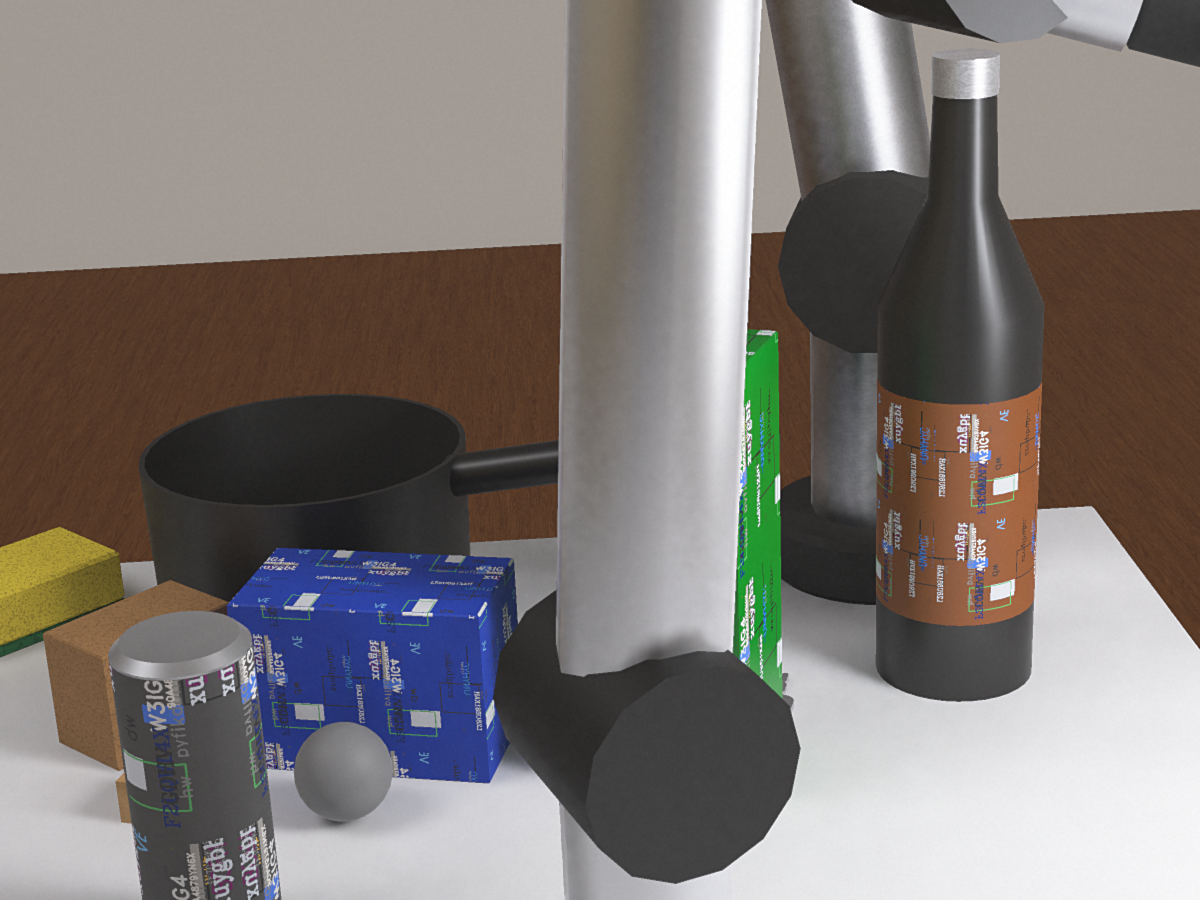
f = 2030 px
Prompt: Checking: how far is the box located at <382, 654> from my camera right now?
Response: Approx. 898 millimeters.

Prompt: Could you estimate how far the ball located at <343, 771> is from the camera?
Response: Approx. 863 millimeters.

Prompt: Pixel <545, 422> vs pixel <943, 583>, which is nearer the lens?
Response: Pixel <943, 583>.

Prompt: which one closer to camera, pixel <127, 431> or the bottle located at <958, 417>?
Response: The bottle located at <958, 417>.

